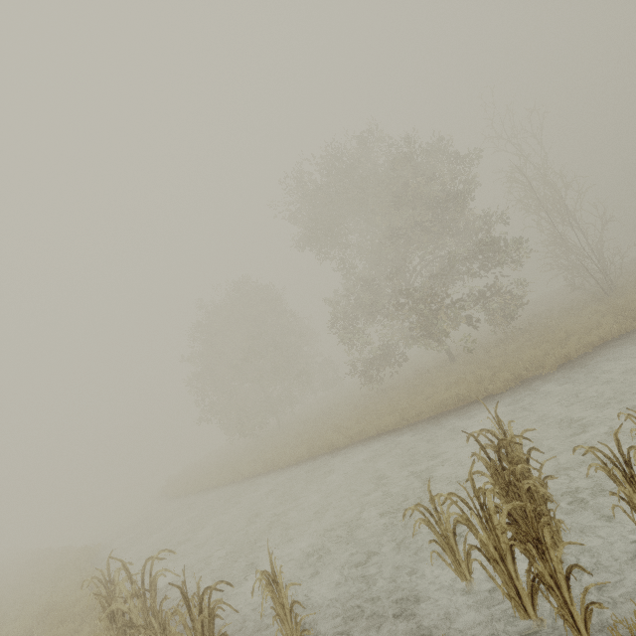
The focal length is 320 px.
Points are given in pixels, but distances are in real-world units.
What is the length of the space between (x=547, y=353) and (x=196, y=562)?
588 inches

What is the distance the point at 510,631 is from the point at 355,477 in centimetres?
744

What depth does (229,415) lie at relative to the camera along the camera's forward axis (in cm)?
2961

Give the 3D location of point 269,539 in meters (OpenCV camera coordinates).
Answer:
(-1.39, 6.37, 9.16)

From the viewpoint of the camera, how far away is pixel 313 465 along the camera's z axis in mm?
14438

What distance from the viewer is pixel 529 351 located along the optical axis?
12.9m

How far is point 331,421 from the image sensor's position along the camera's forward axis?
21.5 meters

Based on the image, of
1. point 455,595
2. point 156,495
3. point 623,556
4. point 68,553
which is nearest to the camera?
point 623,556

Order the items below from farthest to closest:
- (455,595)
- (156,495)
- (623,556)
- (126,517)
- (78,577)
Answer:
1. (156,495)
2. (126,517)
3. (78,577)
4. (455,595)
5. (623,556)

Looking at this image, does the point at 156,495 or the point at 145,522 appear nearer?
the point at 145,522

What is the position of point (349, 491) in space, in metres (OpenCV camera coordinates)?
(0.97, 5.40, 9.90)

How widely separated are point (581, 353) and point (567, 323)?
4473 mm

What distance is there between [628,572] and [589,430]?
404cm

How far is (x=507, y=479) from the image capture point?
4383mm

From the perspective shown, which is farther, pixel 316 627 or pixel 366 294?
pixel 366 294

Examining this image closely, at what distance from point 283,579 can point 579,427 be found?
7.37 meters

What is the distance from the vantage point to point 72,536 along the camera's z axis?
3192 centimetres

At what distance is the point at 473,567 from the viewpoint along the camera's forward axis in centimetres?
477

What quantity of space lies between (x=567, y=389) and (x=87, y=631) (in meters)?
14.1

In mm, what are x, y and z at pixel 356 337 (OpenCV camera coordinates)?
(2310, 1170, 19203)

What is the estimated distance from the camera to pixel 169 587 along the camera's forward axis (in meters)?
8.88

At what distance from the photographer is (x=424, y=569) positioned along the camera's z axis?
5172 millimetres

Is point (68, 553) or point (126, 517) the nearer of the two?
point (68, 553)
